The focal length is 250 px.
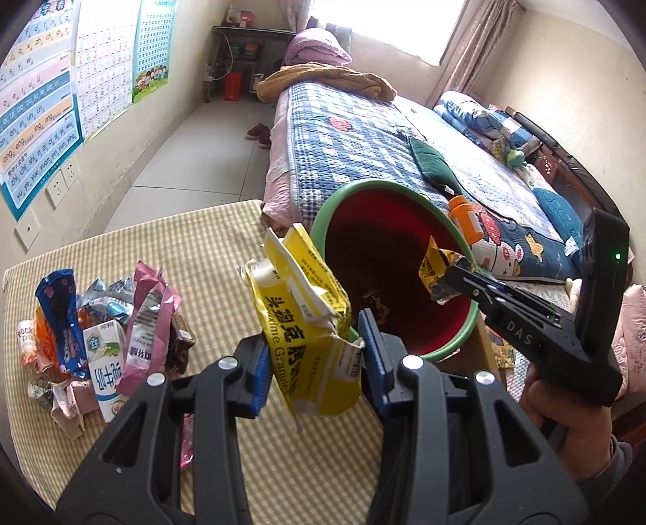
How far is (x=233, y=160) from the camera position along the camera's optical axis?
4.064 feet

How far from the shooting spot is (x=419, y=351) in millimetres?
287

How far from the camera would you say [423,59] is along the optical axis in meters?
1.865

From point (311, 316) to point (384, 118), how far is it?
1.090 meters

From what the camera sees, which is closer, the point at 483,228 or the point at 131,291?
the point at 131,291

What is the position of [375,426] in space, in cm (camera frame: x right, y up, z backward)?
(6.5, -20.8, -24.0)

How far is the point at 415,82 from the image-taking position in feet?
6.929

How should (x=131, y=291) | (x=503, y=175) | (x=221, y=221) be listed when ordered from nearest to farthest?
1. (x=131, y=291)
2. (x=221, y=221)
3. (x=503, y=175)

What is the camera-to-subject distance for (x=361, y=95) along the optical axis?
1.128 m

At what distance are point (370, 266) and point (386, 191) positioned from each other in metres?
0.180

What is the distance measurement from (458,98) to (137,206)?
232.7 centimetres

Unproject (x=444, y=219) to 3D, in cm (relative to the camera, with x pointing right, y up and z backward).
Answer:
(18.6, 5.1, -34.0)

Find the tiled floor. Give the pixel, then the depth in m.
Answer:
(194,153), 1.196 m

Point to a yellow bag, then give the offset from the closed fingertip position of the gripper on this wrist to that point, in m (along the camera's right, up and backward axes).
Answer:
(306, 318), offset (-0.006, 0.009, 0.033)

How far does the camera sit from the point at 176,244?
0.323m

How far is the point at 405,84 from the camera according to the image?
6.997 ft

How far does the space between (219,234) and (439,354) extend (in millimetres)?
344

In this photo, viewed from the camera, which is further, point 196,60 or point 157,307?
point 196,60

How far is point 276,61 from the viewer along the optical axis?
1.753 metres
